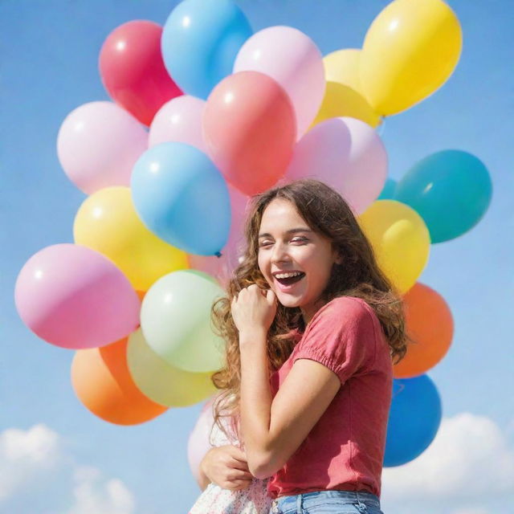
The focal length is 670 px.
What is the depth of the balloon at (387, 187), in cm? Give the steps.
Endpoints: (390, 177), (380, 199)
Actual size: about 16.0 cm
Apparent size = sqrt((390 - 380)^2 + (199 - 177)^2) = 24 px
Depth = focal length * actual size / apparent size = 670 * 16.0 / 24 = 446.7 cm
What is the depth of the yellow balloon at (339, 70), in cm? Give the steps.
Endpoints: (356, 48), (356, 91)
Actual size: about 28.3 cm
Apparent size = 91 - 48 = 43 px
Depth = focal length * actual size / apparent size = 670 * 28.3 / 43 = 441.0 cm
